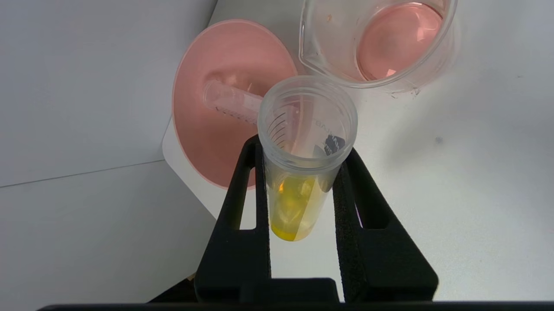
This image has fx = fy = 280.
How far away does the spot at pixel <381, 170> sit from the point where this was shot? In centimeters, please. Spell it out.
Twenty-six centimetres
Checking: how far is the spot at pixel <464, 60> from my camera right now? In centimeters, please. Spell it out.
Twenty-one centimetres
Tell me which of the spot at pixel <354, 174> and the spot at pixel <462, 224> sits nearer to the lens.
The spot at pixel <354, 174>
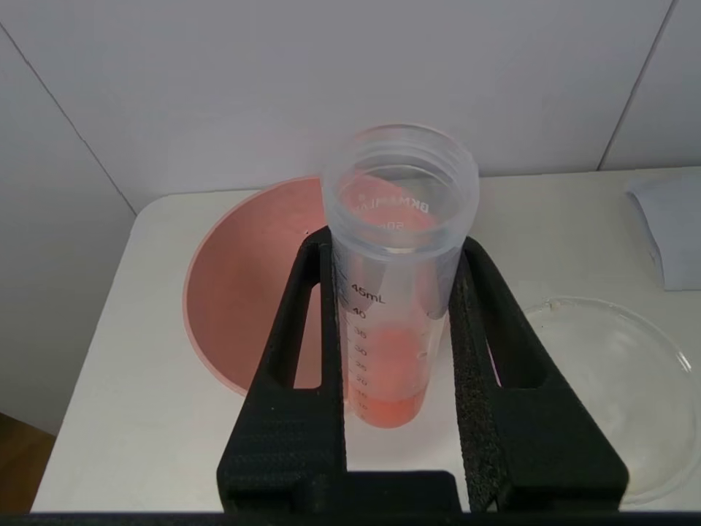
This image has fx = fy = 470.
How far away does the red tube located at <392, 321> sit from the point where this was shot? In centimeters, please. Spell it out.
Twelve centimetres
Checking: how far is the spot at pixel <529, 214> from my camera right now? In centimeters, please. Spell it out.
Thirty-six centimetres
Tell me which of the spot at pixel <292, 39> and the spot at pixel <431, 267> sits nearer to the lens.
The spot at pixel <431, 267>
